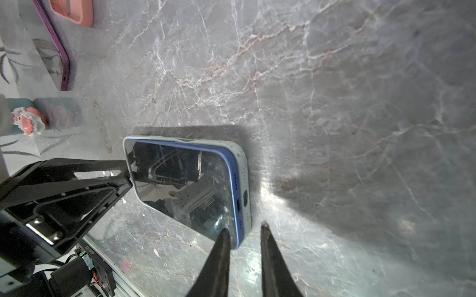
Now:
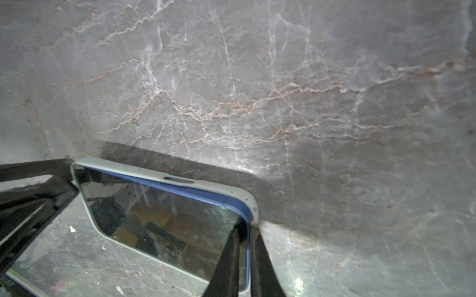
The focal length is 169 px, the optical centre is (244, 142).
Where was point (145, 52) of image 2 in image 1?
[155, 43]
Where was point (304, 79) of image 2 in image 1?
[261, 28]
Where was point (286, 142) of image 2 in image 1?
[255, 89]
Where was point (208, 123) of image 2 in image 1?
[198, 88]
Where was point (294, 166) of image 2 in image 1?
[265, 110]
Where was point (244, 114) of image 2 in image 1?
[222, 73]
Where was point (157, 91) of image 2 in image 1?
[164, 72]
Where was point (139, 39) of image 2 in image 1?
[151, 35]
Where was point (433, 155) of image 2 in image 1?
[384, 67]
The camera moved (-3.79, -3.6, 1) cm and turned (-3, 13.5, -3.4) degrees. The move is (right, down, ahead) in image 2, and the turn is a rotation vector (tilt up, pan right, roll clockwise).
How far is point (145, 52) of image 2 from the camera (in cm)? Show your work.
In image 1: (155, 43)
Lens distortion: small, but non-square pixels can throw off triangulation
Depth ≈ 10.5 cm
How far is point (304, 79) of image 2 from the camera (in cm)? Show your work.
In image 1: (261, 28)
Lens distortion: small, but non-square pixels can throw off triangulation
Depth ≈ 8.1 cm
